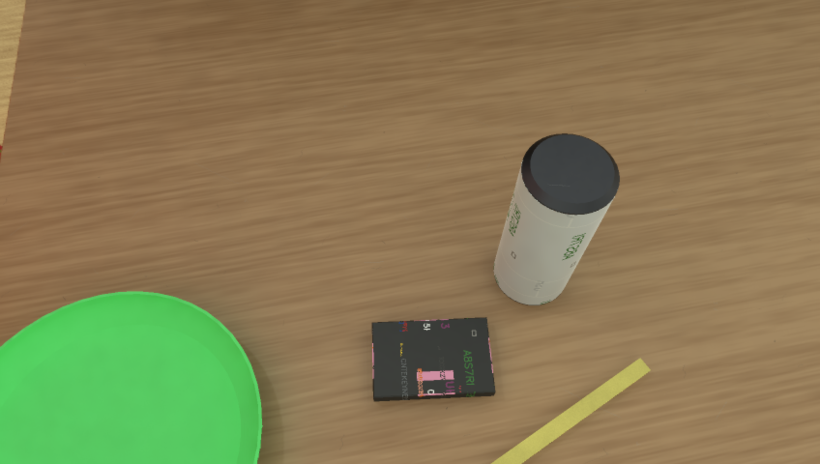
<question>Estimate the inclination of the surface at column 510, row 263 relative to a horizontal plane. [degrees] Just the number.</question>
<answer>90</answer>
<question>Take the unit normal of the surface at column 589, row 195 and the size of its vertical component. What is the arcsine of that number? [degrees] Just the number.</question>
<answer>89</answer>
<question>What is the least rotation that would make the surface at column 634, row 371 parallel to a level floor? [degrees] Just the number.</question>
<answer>0</answer>
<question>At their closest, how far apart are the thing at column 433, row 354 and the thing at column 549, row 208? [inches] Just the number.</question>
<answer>1</answer>
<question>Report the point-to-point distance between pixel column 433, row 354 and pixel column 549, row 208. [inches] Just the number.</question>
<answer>5</answer>
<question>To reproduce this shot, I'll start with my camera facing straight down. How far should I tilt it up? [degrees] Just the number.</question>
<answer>29</answer>
